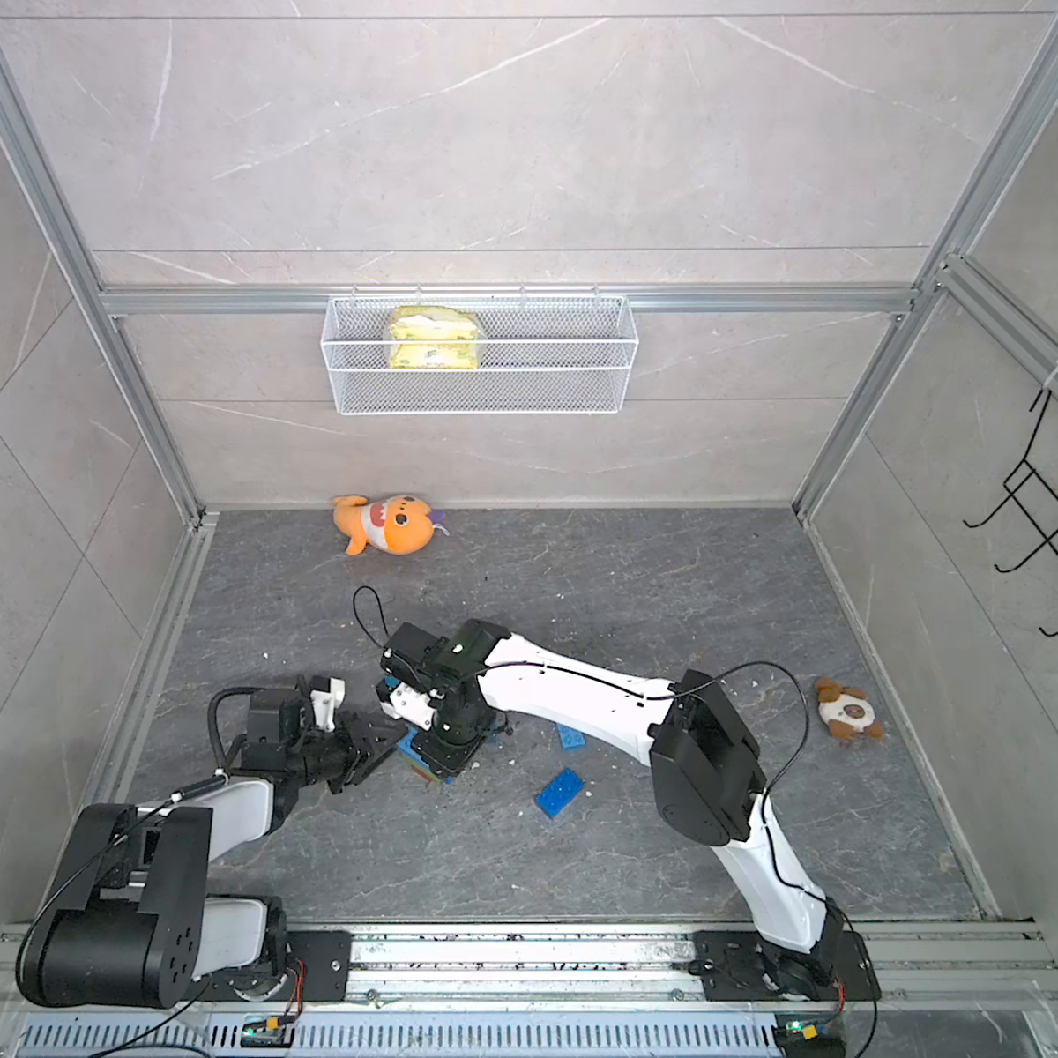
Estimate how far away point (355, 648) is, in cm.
103.5
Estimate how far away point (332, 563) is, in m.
1.153
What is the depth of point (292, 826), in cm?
86.0
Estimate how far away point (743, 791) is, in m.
0.551
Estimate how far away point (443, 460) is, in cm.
118.8
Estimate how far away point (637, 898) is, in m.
0.804
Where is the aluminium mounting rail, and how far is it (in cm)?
(434, 957), 77.4 cm
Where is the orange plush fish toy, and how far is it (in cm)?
(401, 525), 108.5 cm
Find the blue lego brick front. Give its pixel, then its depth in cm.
(561, 791), 86.8 cm
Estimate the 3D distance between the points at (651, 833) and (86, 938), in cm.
66.6
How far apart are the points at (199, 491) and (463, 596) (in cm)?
56.4
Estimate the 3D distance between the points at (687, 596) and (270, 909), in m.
0.786
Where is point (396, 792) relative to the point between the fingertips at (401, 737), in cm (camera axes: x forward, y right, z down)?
0.7, -0.8, 7.8
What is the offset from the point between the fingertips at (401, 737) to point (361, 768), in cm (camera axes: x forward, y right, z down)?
-7.6, -4.2, 1.8
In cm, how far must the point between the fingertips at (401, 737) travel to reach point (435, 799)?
9.6
